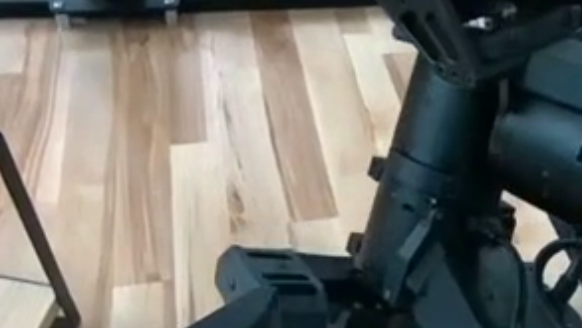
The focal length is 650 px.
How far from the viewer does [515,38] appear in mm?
242

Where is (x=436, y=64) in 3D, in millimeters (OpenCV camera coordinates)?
(59, -40, 260)

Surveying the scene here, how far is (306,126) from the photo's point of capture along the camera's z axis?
0.63 m

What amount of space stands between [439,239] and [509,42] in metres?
0.09

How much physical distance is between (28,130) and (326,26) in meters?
0.33

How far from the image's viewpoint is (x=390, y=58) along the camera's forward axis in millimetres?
705

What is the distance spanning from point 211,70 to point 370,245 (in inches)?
16.95

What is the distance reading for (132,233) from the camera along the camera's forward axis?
1.760 feet

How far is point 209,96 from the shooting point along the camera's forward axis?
65.6 cm

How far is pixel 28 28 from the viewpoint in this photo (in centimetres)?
72.1

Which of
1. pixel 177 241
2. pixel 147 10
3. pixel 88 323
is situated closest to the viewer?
pixel 88 323

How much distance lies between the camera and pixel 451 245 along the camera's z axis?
271mm

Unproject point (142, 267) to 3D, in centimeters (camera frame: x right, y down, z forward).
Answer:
(-11.2, 8.0, 51.4)

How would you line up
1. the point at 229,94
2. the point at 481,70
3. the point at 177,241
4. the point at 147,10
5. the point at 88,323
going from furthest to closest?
the point at 147,10 > the point at 229,94 > the point at 177,241 > the point at 88,323 > the point at 481,70

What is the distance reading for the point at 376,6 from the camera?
773 mm

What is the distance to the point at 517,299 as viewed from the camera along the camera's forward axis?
25.8 centimetres

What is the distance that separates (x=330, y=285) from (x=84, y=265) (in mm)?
290

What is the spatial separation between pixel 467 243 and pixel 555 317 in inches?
1.92

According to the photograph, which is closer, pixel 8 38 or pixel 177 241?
pixel 177 241

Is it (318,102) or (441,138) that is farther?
(318,102)

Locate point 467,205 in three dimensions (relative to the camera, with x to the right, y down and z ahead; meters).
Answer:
(0.077, 0.018, 0.273)

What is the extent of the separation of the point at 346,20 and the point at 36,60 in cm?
32.4

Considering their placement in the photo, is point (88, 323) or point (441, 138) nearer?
point (441, 138)
